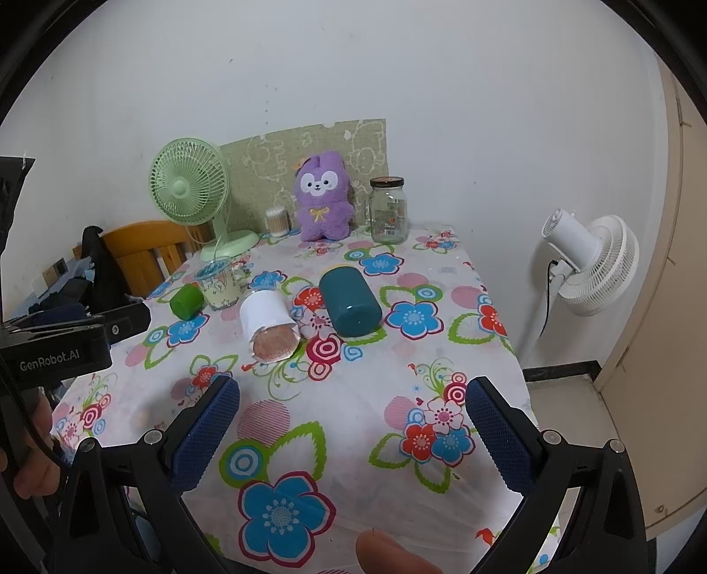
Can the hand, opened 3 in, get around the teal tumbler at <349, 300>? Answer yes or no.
Yes.
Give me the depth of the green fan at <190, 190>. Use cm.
48.4 cm.
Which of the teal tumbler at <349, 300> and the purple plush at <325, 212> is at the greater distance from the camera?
The purple plush.
